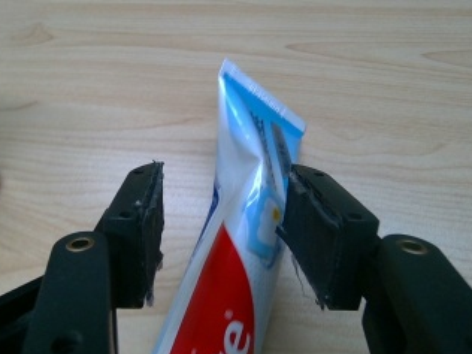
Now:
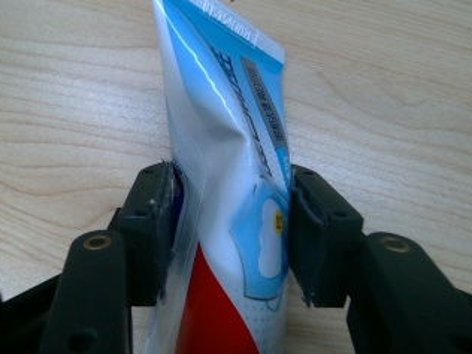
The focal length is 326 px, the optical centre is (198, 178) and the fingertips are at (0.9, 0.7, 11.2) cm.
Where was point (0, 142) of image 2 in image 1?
[69, 195]
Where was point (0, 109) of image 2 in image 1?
[69, 174]
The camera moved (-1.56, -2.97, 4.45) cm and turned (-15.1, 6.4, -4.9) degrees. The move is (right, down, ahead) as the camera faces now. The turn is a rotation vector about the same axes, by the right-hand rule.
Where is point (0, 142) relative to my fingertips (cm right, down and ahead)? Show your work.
Same point in image 1: (69, 195)
Lens distortion: small
Corrected for the turn = (69, 195) rotated by (15.1, -6.4, 4.9) degrees = (23, 93)
Parallax in y = 93 − 142 = -49 px
Pixels from centre = 93 − 178 = -85 px
Depth = (focal length × move down − pixels from centre × move ahead) / parallax = (326 × (-2.97) − (-85) × 4.45) / (-49) = (-968.22 − (-378.25)) / (-49) = -589.97 / (-49) = 12.0 cm
Right of the camera = (x − centre x) × depth / focal length = (0 − 198) × 12.0 / 326 = -7.3 cm
Down from the camera = (y − centre y) × depth / focal length = (142 − 178) × 12.0 / 326 = -1.3 cm
From the fingertips = (right, down, depth) − fingertips = (-7.3, -1.3, 12.0) − (0.9, 0.7, 11.2) = (-8.2, -2.0, 0.8) cm
Is that point where the fingertips would close? no
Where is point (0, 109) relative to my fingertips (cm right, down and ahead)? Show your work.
Same point in image 1: (69, 174)
Lens distortion: small
Corrected for the turn = (69, 174) rotated by (15.1, -6.4, 4.9) degrees = (22, 69)
Parallax in y = 69 − 109 = -40 px
Pixels from centre = 69 − 178 = -109 px
Depth = (focal length × move down − pixels from centre × move ahead) / parallax = (326 × (-2.97) − (-109) × 4.45) / (-40) = (-968.22 − (-485.05)) / (-40) = -483.17 / (-40) = 12.1 cm
Right of the camera = (x − centre x) × depth / focal length = (0 − 198) × 12.1 / 326 = -7.3 cm
Down from the camera = (y − centre y) × depth / focal length = (109 − 178) × 12.1 / 326 = -2.6 cm
From the fingertips = (right, down, depth) − fingertips = (-7.3, -2.6, 12.1) − (0.9, 0.7, 11.2) = (-8.2, -3.3, 0.9) cm
Is that point where the fingertips would close? no
